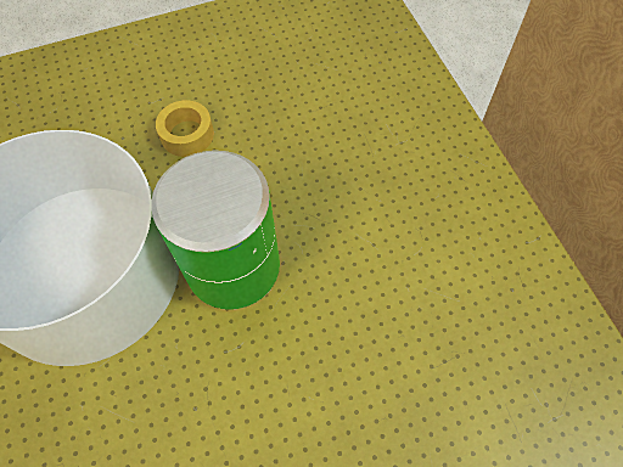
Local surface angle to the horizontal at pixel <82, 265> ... 0°
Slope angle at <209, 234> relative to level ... 0°
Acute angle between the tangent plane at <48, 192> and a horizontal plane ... 89°
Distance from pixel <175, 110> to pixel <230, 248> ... 8.3 in
